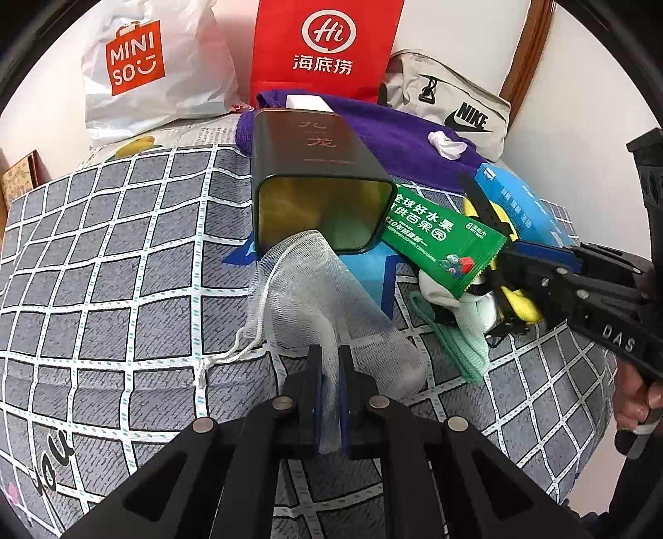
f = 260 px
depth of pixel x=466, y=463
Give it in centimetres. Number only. 4.6
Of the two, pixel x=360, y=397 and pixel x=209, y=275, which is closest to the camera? pixel x=360, y=397
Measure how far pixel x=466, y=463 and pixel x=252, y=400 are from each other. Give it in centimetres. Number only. 8.9
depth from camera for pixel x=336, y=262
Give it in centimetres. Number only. 13.3
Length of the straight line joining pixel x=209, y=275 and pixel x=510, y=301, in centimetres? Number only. 18.1
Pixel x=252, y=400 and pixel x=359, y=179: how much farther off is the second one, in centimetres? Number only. 2.3
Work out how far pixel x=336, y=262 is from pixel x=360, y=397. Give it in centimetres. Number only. 7.3
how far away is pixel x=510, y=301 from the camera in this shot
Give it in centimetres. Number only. 12.6
